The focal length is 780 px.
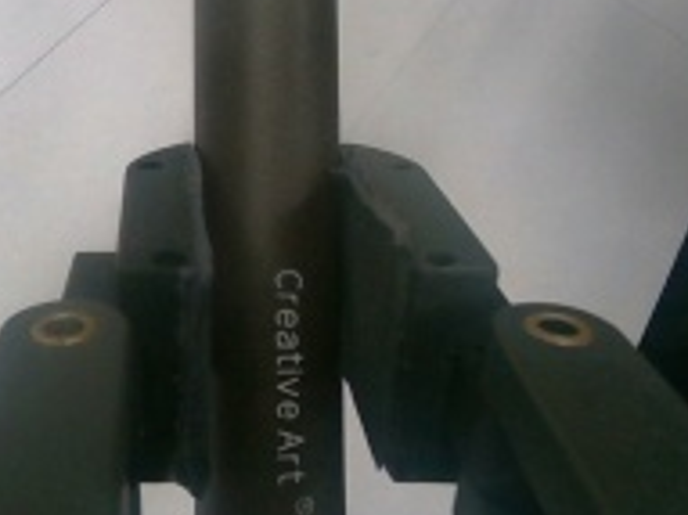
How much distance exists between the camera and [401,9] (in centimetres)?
28.9

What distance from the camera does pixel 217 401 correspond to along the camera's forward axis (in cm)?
9.4

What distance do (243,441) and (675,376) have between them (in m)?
0.195

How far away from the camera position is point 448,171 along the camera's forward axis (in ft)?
0.858

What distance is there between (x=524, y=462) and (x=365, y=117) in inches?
7.91

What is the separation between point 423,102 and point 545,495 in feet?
0.712

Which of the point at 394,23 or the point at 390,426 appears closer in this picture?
the point at 390,426

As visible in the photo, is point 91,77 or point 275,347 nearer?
point 275,347

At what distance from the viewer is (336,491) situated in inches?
3.87

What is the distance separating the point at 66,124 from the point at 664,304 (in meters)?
0.200

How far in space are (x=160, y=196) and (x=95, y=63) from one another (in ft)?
0.563

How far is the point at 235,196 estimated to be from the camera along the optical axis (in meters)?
0.088

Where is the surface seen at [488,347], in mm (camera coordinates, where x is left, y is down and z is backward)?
(-14, 9, -81)

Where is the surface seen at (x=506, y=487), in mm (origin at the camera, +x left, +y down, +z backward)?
(-15, 22, -77)

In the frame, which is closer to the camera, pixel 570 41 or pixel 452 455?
pixel 452 455

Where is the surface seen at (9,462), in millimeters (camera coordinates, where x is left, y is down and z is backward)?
(26, 16, -56)

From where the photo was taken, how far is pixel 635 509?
0.059m

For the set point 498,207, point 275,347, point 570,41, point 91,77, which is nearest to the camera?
point 275,347

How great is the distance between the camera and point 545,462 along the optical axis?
2.66 inches

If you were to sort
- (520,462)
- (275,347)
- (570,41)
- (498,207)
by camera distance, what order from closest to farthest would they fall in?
(520,462) → (275,347) → (498,207) → (570,41)

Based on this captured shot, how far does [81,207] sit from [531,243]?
0.456ft

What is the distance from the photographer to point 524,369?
75 millimetres

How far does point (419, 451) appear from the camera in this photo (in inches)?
3.49
